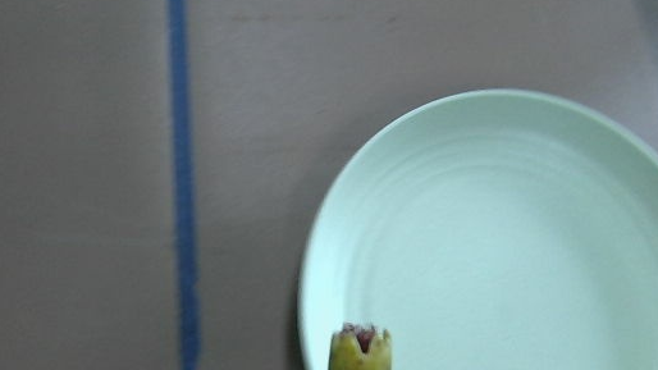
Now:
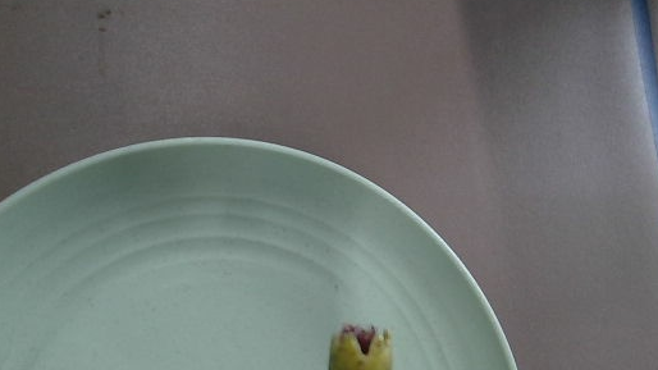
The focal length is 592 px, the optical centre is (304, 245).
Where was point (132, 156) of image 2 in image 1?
[434, 112]
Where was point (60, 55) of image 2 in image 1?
[356, 55]
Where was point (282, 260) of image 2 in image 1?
[524, 184]
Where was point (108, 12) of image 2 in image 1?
[381, 23]
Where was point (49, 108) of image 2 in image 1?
[354, 90]
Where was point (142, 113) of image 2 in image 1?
[413, 90]
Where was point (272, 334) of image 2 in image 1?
[523, 236]
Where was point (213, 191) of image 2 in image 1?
[477, 136]
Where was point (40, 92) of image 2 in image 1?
[347, 80]
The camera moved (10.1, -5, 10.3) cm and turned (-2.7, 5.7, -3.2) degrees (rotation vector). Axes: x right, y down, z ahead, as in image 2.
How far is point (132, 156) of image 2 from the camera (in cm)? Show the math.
Match in image 1: (434, 112)
Lens distortion: small
With the camera's turn undone = (434, 112) rotated by (2.7, -5.7, 3.2) degrees = (382, 91)
Shift in x = 382 - 132 = 250 px
Pixels from centre = 382 - 304 = 78 px
Depth = (focal length · move right - pixels from centre · move ahead) / shift = (592 · 10.1 - 78 · 10.3) / 250 = (5979.2 - 803.4) / 250 = 5175.8 / 250 = 20.7 cm
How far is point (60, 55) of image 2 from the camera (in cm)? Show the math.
Match in image 1: (356, 55)
Lens distortion: small
With the camera's turn undone = (356, 55) rotated by (2.7, -5.7, 3.2) degrees = (309, 26)
Shift in x = 309 - 60 = 249 px
Pixels from centre = 309 - 304 = 5 px
Depth = (focal length · move right - pixels from centre · move ahead) / shift = (592 · 10.1 - 5 · 10.3) / 249 = (5979.2 - 51.5) / 249 = 5927.7 / 249 = 23.8 cm
